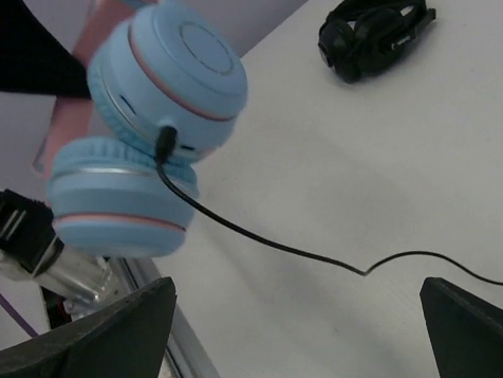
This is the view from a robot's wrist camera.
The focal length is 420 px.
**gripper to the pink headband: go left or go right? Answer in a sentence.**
The lateral correction needed for the pink headband is to the left.

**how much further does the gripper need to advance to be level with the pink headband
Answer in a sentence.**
Only counting the approach direction, the pink headband is forward of the fingertip plane by 22.7 cm.

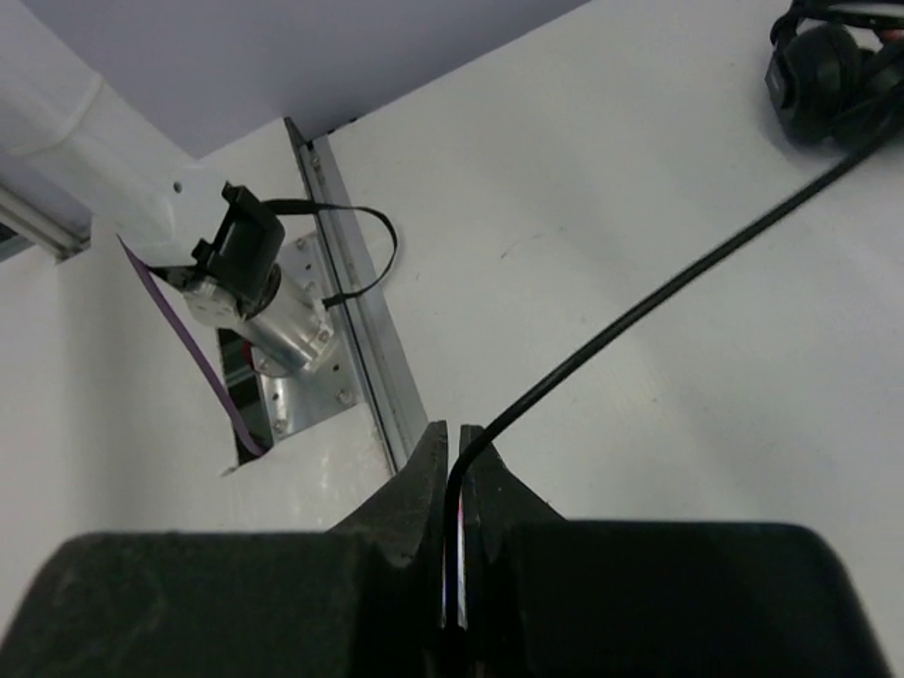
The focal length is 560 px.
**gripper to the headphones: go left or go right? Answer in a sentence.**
The lateral correction needed for the headphones is to the right.

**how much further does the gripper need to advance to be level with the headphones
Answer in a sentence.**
Only counting the approach direction, the headphones is forward of the fingertip plane by 32.3 cm.

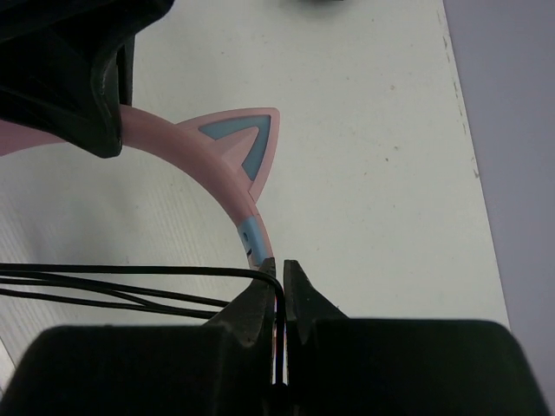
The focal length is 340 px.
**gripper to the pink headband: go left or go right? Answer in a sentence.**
The lateral correction needed for the pink headband is to the left.

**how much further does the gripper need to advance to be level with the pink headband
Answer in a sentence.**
Only counting the approach direction, the pink headband is forward of the fingertip plane by 4.6 cm.

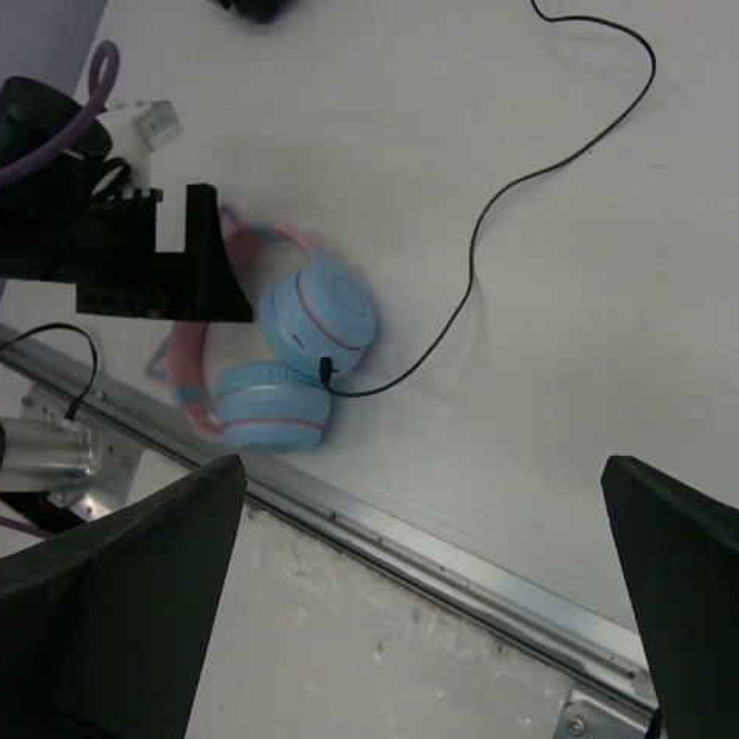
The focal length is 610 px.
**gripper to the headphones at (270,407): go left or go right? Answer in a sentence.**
The lateral correction needed for the headphones at (270,407) is to the left.

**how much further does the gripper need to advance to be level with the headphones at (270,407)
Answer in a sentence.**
Only counting the approach direction, the headphones at (270,407) is forward of the fingertip plane by 17.2 cm.

